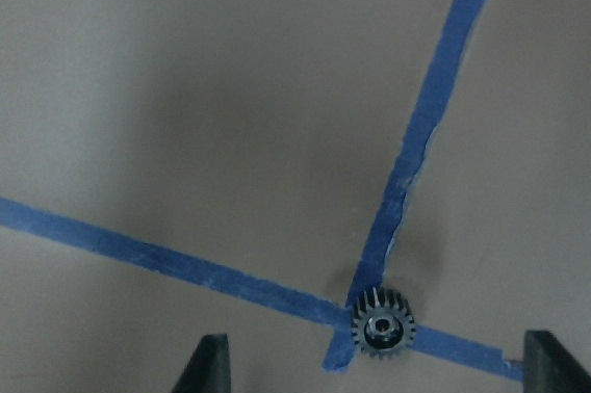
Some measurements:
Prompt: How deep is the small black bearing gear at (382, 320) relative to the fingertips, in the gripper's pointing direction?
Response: 0.6 centimeters.

